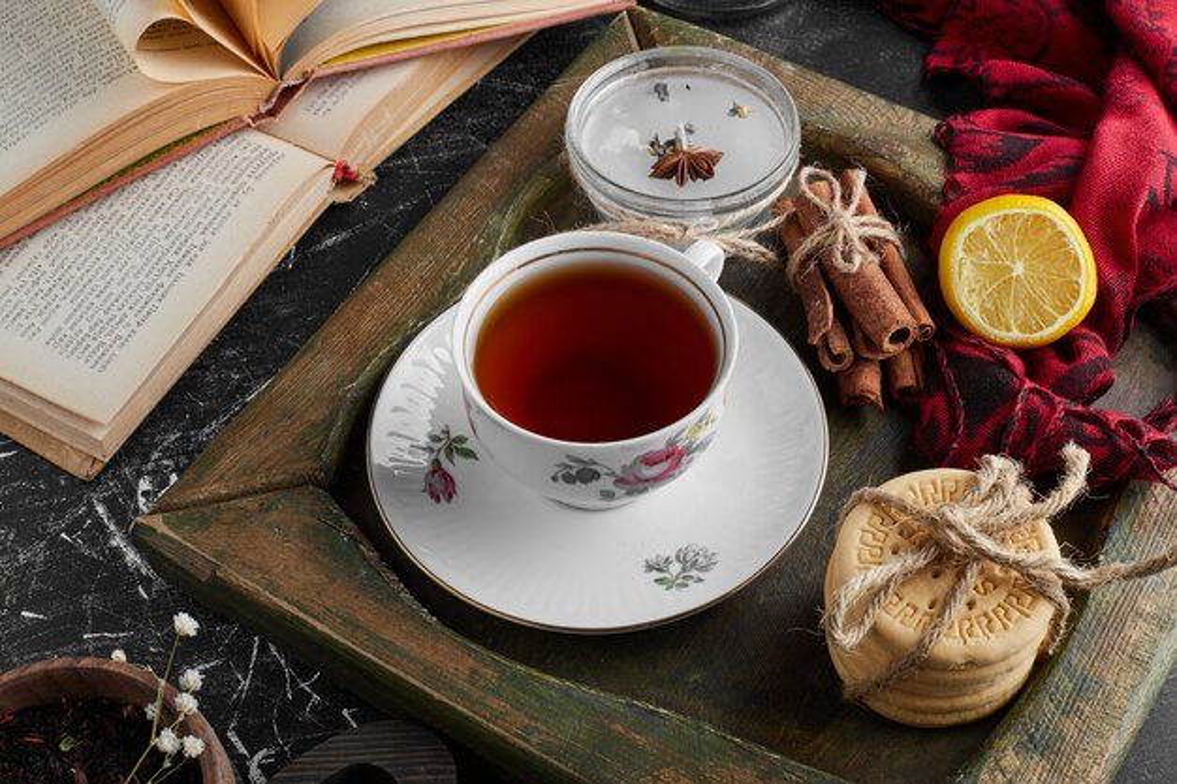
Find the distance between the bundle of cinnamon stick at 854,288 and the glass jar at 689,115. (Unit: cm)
Approximately 10.8 centimetres.

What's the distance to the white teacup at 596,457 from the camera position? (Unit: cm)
Approximately 61.8 centimetres.

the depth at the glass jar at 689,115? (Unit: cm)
Approximately 76.8 centimetres.

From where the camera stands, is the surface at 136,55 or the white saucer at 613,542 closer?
The white saucer at 613,542.

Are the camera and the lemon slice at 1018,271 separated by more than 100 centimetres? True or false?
False.

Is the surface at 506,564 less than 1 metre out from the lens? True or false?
True.

